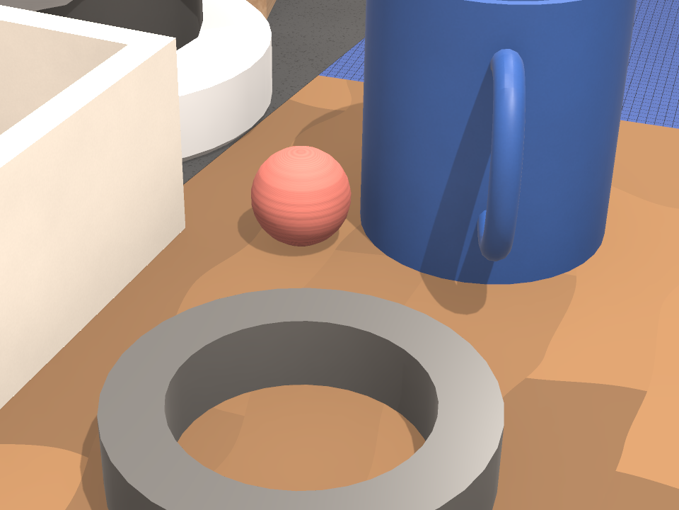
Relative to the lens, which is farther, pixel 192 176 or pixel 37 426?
pixel 192 176

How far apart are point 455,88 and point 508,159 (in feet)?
0.14

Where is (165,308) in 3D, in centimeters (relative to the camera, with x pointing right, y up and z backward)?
(-5.8, -1.8, -45.6)

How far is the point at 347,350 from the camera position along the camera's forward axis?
412 mm

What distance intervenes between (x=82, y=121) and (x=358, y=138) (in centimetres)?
17.3

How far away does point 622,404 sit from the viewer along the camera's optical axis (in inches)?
16.37

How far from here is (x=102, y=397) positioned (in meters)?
0.38

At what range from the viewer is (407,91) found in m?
0.45

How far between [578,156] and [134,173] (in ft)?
0.49

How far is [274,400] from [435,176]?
97 millimetres

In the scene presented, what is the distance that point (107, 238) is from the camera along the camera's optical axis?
447 millimetres

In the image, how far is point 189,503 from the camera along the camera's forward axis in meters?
0.34

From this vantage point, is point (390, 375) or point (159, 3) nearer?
point (390, 375)

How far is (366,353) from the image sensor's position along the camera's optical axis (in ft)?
1.34

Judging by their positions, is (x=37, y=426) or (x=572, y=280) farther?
(x=572, y=280)

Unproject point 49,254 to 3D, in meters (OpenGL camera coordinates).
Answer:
(-0.089, 0.000, -0.416)

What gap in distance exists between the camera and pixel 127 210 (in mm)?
456

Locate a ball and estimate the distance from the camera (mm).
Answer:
(300, 195), 469 mm
